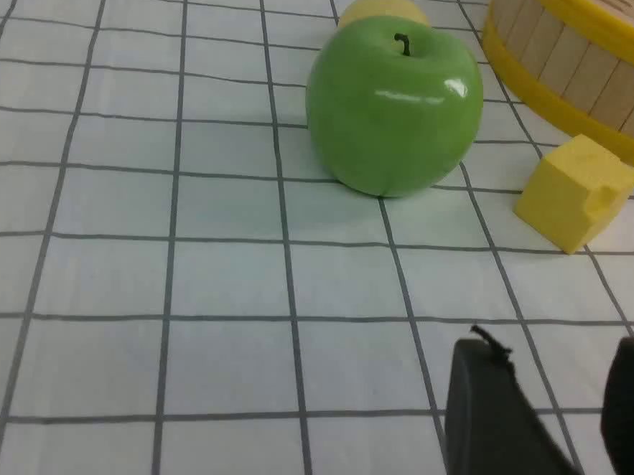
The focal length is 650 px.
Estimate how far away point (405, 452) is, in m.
0.219
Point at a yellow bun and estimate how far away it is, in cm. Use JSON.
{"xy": [377, 0], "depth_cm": 37.8}
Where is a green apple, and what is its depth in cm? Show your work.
Pixel: (393, 88)
Edges: (366, 192), (417, 22)
Size in the image = √((417 - 366)² + (192 - 22)²) = 177 px
True size ≈ 7.8 cm
Distance = focal length · true size / size in the image = 650 · 7.8 / 177 = 28.6 cm
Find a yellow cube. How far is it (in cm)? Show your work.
Pixel: (581, 183)
Edges: (545, 235), (605, 149)
Size in the image = √((605 - 545)² + (235 - 149)²) = 105 px
True size ≈ 4.8 cm
Distance = focal length · true size / size in the image = 650 · 4.8 / 105 = 29.7 cm
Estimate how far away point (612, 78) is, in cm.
33.9
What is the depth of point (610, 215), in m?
0.296
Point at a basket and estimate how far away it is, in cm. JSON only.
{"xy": [619, 39], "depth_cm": 32.6}
